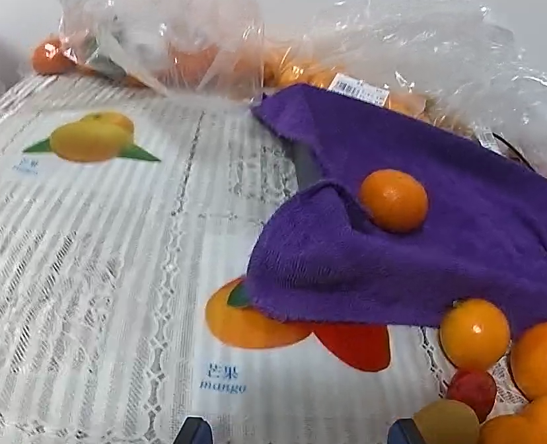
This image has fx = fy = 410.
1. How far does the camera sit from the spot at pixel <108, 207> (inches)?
Approx. 7.8 inches.
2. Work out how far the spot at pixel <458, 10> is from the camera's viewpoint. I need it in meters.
Approx. 0.429 meters.
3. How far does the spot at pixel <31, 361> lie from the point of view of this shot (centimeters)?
Approx. 12.1 centimeters.
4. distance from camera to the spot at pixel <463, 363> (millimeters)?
Approx. 161 millimeters.
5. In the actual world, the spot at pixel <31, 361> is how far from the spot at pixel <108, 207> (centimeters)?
Approx. 9.5 centimeters.
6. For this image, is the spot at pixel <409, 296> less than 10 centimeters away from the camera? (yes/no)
No.
